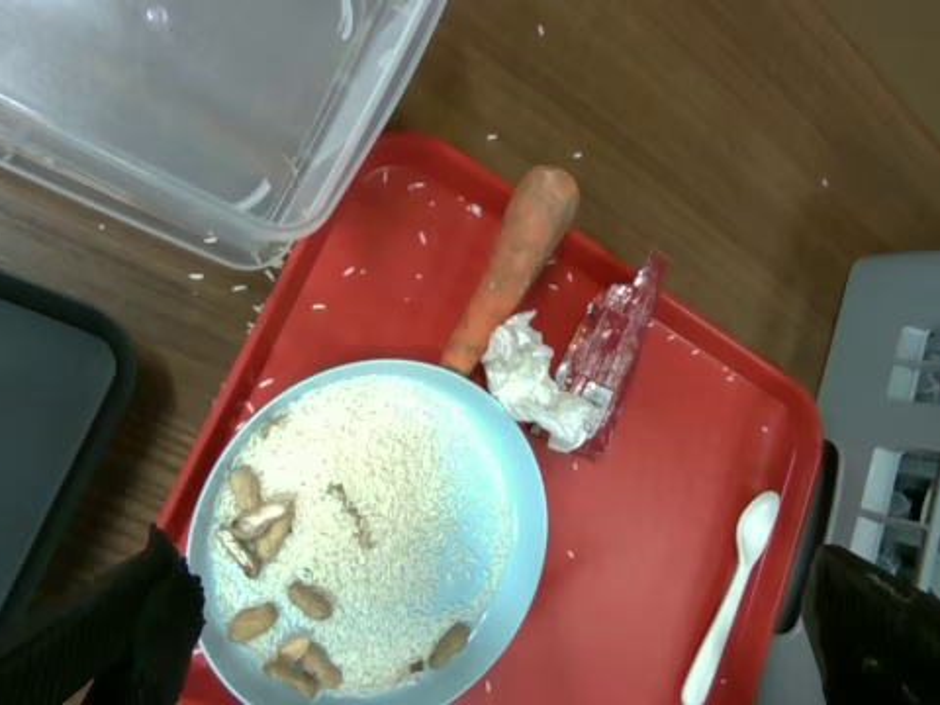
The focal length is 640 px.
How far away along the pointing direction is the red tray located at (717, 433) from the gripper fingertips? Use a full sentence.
The fingertips would draw even with the red tray located at (717, 433) after a forward move of 0.308 m.
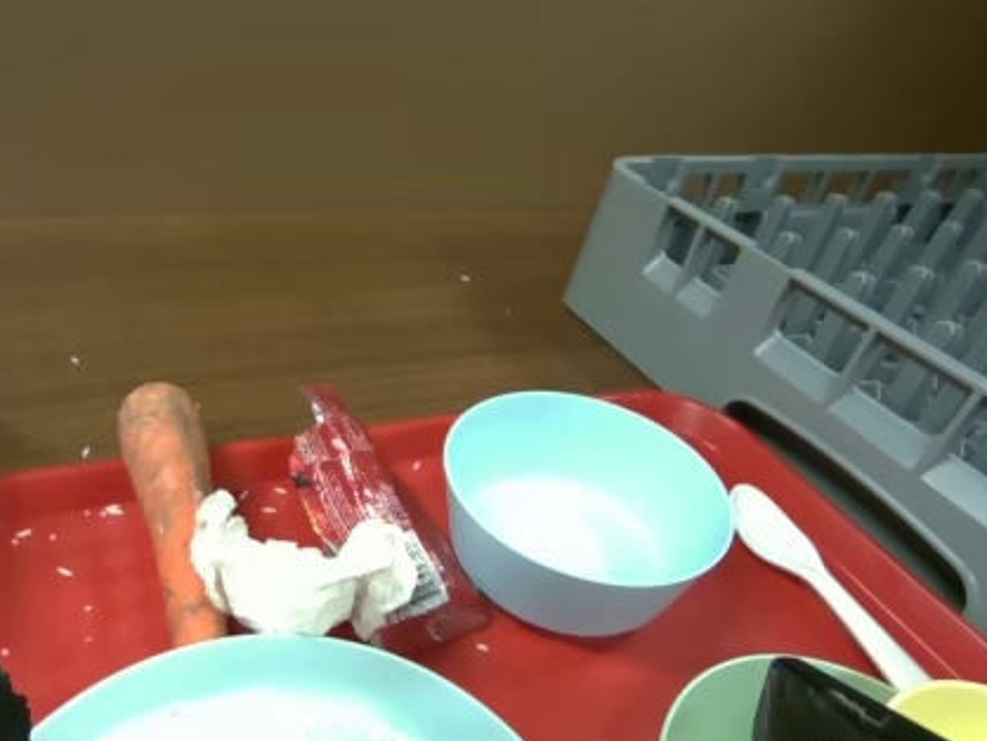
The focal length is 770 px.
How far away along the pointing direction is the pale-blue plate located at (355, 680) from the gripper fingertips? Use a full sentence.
The fingertips would draw even with the pale-blue plate located at (355, 680) after a forward move of 0.124 m.
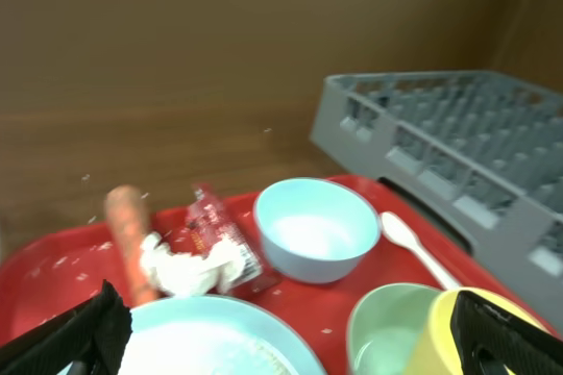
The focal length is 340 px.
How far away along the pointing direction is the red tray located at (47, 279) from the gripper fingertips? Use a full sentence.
The fingertips would draw even with the red tray located at (47, 279) after a forward move of 0.143 m.
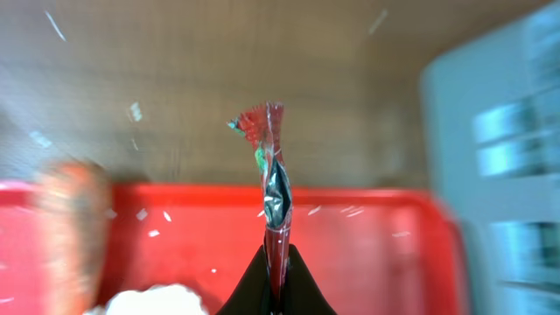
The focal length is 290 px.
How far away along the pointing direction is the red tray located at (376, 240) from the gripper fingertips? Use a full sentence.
The fingertips would draw even with the red tray located at (376, 240) after a forward move of 0.126 m.
